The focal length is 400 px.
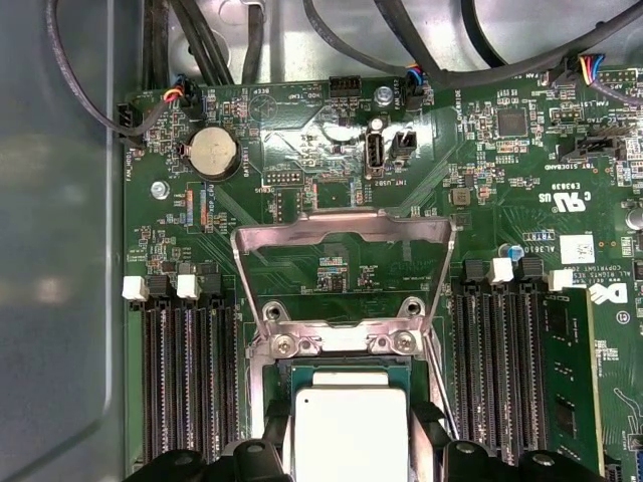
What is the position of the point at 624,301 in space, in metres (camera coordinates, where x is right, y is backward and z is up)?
(0.120, -0.155, -0.022)

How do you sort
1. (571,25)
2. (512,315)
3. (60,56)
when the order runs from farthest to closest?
(571,25), (512,315), (60,56)

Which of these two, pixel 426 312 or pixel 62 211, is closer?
pixel 62 211

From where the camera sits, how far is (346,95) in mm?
165

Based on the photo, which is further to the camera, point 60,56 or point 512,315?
point 512,315

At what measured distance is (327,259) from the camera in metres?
0.162

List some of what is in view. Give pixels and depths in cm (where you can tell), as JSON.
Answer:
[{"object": "cpu cover", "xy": [342, 226]}, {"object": "coin battery", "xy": [212, 152], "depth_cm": 16.1}]

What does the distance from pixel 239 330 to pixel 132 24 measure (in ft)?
0.483

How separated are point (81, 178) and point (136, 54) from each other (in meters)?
0.073

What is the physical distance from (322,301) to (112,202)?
0.313ft

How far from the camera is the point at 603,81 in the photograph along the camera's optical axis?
0.161 m

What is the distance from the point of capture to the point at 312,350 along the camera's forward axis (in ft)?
0.504

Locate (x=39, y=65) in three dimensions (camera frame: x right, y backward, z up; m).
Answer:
(-0.090, -0.126, 0.058)

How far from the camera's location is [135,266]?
0.165 m

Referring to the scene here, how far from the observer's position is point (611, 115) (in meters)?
0.160

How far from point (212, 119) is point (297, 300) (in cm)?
8.4

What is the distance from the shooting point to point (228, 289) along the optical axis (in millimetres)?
162

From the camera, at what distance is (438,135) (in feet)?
0.535
